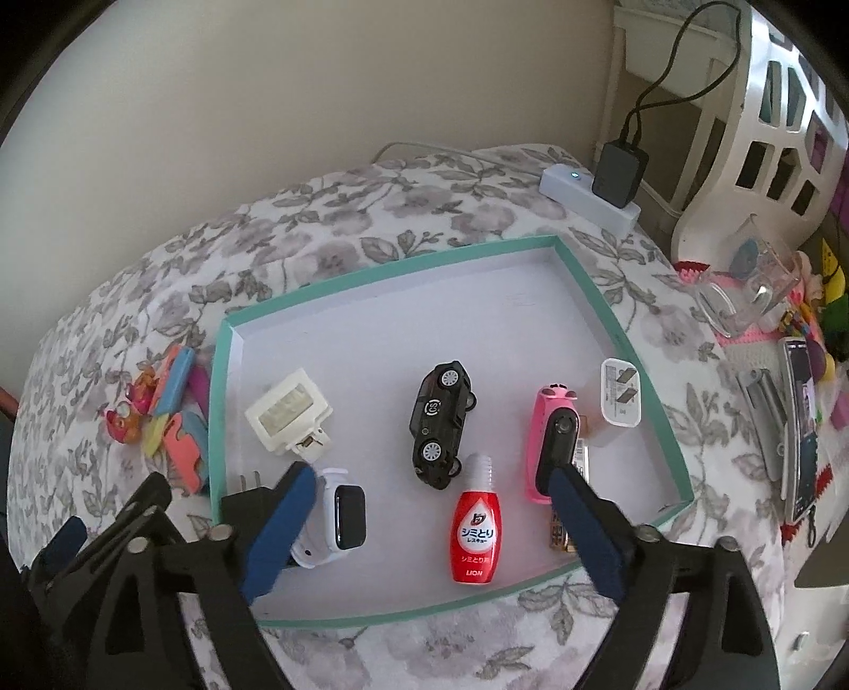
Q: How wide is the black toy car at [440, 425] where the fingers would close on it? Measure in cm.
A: 3.1
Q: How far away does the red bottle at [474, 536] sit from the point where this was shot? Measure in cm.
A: 15.8
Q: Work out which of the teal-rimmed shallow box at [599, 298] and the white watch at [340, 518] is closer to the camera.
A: white watch
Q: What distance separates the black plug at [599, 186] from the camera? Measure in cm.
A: 26.7
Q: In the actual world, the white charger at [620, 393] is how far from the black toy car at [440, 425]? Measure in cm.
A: 10.5
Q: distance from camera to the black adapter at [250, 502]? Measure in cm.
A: 16.6
